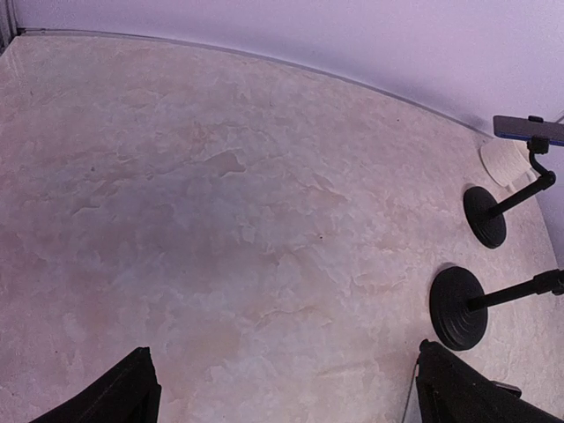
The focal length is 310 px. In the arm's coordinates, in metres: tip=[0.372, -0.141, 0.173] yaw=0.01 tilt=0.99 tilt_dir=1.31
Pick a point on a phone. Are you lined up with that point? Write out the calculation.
Phone: at (514, 128)
Going straight down, the gripper lands at: (211, 363)
Gap right in the image ≈ 0.351 m
Gap up in the image ≈ 0.255 m
Image right, in the arm's axes = (cos(yaw), sin(yaw)) = (cos(0.01), sin(0.01)) = (1.000, 0.010)
Image up, in the arm's axes = (-sin(yaw), cos(yaw)) = (-0.010, 1.000)
Move = gap right × image right + gap up × image up = 0.351 × (1.000, 0.010) + 0.255 × (-0.010, 1.000) = (0.348, 0.259) m
Target = tip + move = (0.372, -0.141) + (0.348, 0.259) = (0.720, 0.118) m
Length of the move = √(0.348² + 0.259²) = 0.434 m
Lined up (within 0.02 m)? 0.434 ≥ 0.02, so no
